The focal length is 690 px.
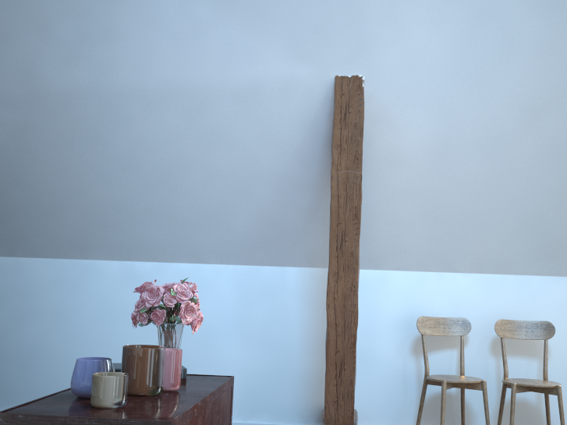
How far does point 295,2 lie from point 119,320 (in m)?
2.13

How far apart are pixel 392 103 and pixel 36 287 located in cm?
239

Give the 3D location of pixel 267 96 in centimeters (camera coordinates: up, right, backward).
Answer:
(59, -8, -349)

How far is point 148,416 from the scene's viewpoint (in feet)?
5.53

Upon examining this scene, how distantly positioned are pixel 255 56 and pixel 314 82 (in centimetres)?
32

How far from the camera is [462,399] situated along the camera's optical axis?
3822 mm

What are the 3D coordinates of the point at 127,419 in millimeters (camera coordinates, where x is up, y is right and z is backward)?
(-484, -365, -1642)

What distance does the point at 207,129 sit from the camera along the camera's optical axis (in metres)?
3.63

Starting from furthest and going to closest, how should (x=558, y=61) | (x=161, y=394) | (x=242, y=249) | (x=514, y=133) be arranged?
(x=242, y=249) > (x=514, y=133) > (x=558, y=61) > (x=161, y=394)

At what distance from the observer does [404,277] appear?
13.2 ft

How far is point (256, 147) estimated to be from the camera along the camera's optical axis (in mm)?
3667

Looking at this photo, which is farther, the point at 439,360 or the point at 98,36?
the point at 439,360

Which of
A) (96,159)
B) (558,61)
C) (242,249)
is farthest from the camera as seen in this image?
(242,249)

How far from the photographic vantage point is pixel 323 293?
406 centimetres

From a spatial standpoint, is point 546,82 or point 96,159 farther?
point 96,159

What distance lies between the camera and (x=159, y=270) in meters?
4.16

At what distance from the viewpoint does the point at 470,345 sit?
3.95m

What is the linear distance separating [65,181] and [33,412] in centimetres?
238

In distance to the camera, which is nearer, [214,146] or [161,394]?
[161,394]

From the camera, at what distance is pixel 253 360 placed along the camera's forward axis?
4050 millimetres

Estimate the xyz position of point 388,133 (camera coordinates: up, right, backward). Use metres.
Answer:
(0.41, 0.54, -3.54)

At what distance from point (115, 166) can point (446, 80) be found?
182cm

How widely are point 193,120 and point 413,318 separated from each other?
1.68 meters
